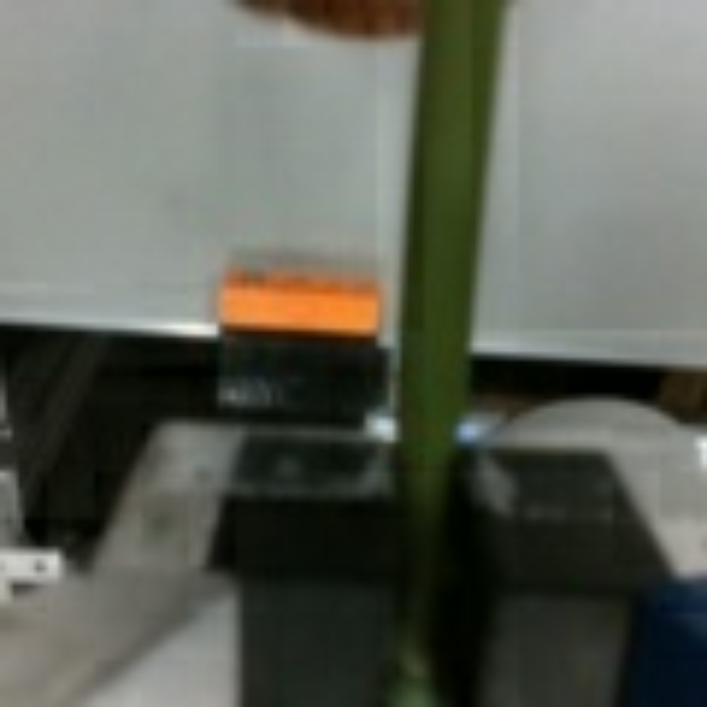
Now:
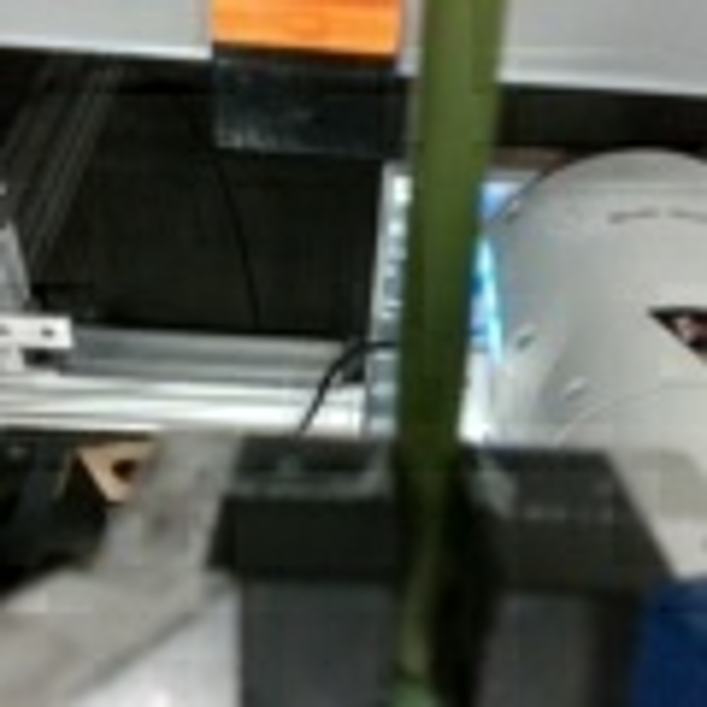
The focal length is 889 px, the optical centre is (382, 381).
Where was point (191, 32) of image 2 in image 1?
[202, 316]
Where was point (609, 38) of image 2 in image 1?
[555, 319]
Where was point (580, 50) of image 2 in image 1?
[531, 328]
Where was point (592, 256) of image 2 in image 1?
hidden
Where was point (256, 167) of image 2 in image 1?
hidden
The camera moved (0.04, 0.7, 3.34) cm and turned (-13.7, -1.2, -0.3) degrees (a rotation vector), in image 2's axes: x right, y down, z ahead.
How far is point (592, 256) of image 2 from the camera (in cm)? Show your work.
Same point in image 1: hidden, so can't triangulate
Depth ≈ 40.5 cm
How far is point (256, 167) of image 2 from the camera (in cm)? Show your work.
Same point in image 1: hidden, so can't triangulate
Depth ≈ 102.1 cm
